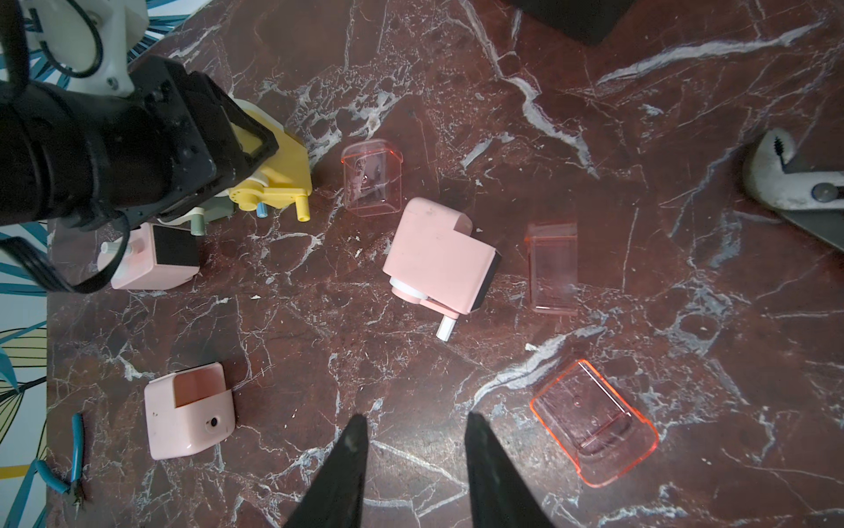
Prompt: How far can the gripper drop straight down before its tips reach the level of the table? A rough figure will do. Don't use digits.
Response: Seventeen centimetres

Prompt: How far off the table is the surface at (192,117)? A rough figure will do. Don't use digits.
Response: Sixteen centimetres

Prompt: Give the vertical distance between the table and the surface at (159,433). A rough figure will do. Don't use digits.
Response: Five centimetres

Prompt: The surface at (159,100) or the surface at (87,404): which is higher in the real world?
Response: The surface at (159,100)

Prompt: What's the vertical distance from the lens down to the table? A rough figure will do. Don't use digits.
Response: Twenty-seven centimetres

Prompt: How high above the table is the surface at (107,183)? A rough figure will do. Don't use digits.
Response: Eighteen centimetres

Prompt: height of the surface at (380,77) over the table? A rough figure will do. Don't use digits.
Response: Zero centimetres

